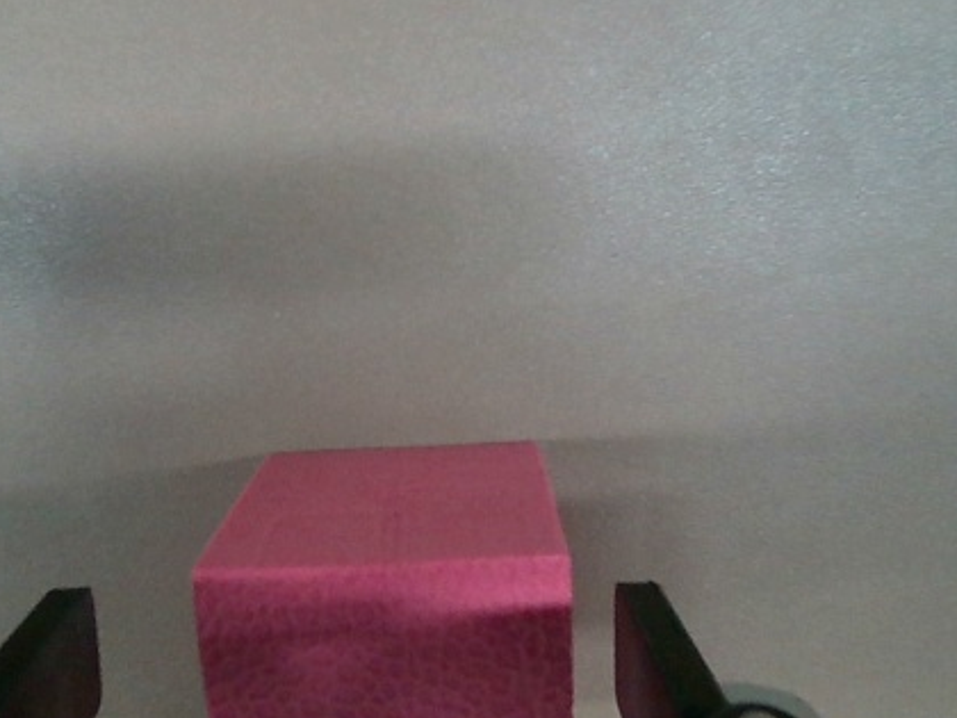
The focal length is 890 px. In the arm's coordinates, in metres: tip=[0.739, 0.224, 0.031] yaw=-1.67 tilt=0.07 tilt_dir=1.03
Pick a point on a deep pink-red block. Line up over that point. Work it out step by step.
Deep pink-red block: pixel (381, 591)
Spot straight below the gripper: (356, 598)
Gap right in the picture ≈ 0.008 m
Gap up in the picture ≈ 0.014 m
Picture right, in the arm's axes = (cos(yaw), sin(yaw)) = (cos(-1.67), sin(-1.67)) = (-0.099, -0.995)
Picture up, in the arm's axes = (-sin(yaw), cos(yaw)) = (0.995, -0.099)
Move = gap right · picture right + gap up · picture up = 0.008 · (-0.099, -0.995) + 0.014 · (0.995, -0.099) = (0.013, -0.009) m
Target = tip + move = (0.739, 0.224) + (0.013, -0.009) = (0.752, 0.215) m
Distance to move = √(0.013² + (-0.009)²) = 0.016 m
Lined up already (within 0.02 m)? 0.016 < 0.02, so yes
